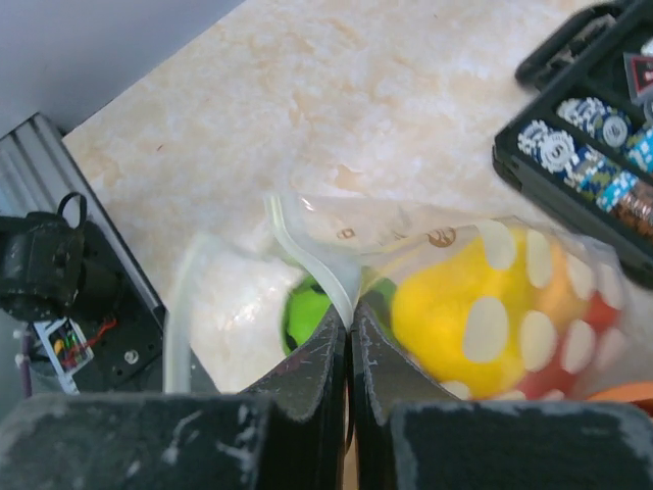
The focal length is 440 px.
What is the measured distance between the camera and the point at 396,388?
78mm

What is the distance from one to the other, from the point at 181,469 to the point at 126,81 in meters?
0.752

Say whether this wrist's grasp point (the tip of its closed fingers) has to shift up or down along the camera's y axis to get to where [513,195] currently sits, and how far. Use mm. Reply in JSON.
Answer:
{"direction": "up", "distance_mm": 73}

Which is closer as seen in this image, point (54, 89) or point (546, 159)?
point (546, 159)

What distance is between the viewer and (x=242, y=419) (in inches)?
1.34

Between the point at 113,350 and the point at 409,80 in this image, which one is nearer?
the point at 113,350

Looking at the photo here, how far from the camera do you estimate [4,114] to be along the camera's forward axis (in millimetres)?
621

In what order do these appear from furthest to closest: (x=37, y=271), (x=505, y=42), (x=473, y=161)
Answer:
1. (x=505, y=42)
2. (x=473, y=161)
3. (x=37, y=271)

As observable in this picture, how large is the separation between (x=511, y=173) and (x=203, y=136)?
14.52 inches

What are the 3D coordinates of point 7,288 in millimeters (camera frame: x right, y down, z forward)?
(-253, 35, 369)

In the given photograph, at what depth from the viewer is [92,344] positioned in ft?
1.601

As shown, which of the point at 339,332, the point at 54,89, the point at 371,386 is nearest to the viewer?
the point at 371,386

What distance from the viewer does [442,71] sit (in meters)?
0.514

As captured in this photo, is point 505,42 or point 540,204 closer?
point 540,204

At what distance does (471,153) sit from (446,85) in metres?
0.097

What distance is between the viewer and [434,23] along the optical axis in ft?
1.775

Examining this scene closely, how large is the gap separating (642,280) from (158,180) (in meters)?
0.531

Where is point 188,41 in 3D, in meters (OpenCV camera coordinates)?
(-0.204, -0.302, 0.672)

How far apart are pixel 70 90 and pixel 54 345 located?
0.359 metres

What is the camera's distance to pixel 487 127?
0.476 meters

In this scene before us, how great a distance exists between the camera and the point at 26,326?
524 mm

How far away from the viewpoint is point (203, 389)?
452 millimetres

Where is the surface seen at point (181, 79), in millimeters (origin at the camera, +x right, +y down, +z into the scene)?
(-193, -221, 606)

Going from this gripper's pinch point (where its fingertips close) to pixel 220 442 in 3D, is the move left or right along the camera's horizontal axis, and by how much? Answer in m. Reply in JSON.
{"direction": "left", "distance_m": 0.016}

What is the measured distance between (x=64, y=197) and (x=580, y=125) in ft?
1.831

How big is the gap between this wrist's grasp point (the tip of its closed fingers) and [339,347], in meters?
0.045

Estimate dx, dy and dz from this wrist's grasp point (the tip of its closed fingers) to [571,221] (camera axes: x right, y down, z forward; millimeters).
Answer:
(221, -44, 246)
